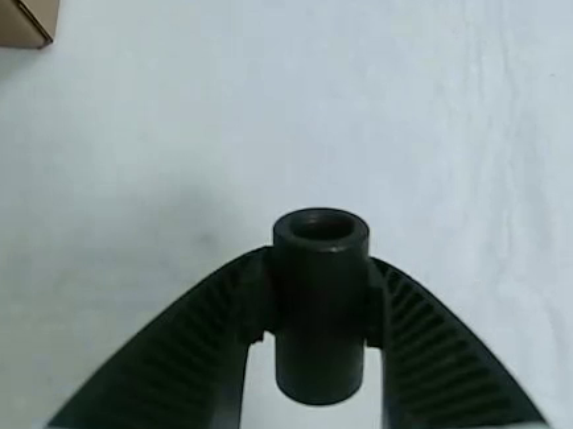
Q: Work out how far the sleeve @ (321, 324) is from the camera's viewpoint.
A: About 12.5 centimetres.
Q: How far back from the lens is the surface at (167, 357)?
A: About 10.1 centimetres.
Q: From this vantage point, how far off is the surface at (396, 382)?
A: About 9.3 centimetres.
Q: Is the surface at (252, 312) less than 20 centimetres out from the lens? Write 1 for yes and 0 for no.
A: 1
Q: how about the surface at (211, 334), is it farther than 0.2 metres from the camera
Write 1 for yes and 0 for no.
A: 0
